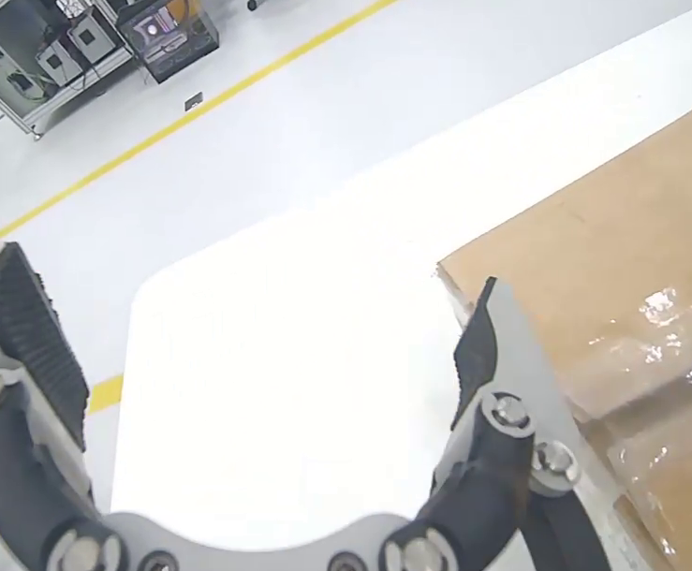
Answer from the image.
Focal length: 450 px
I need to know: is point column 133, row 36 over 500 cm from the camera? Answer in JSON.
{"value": false}

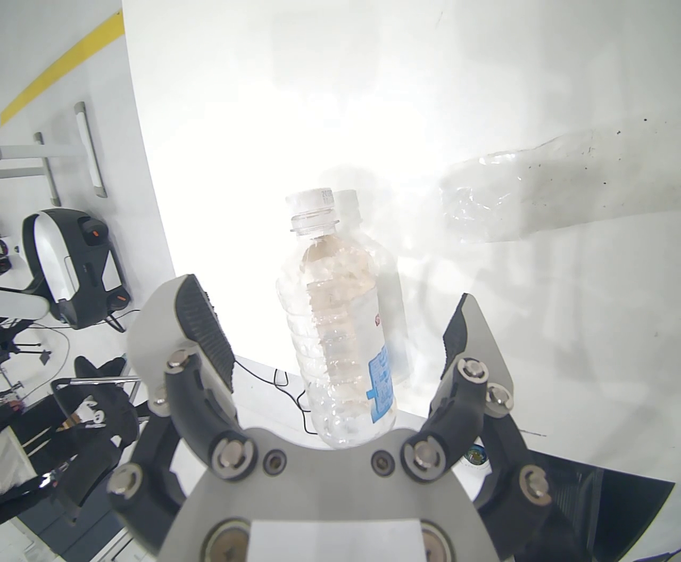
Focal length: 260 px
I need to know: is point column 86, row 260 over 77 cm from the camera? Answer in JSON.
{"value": true}

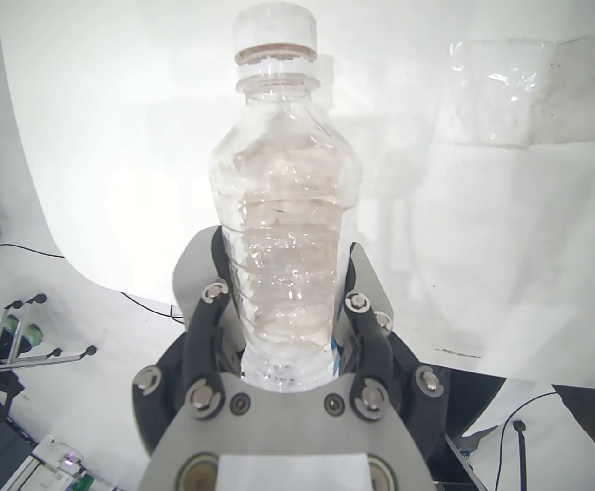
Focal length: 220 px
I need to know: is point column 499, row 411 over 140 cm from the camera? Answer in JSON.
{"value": false}

